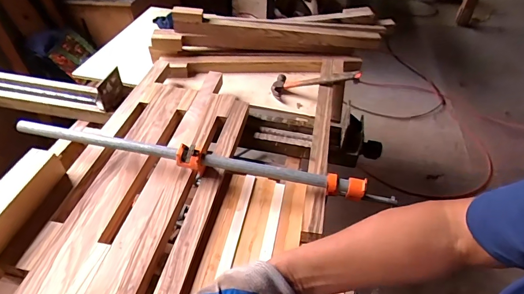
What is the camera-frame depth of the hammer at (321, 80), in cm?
109.0
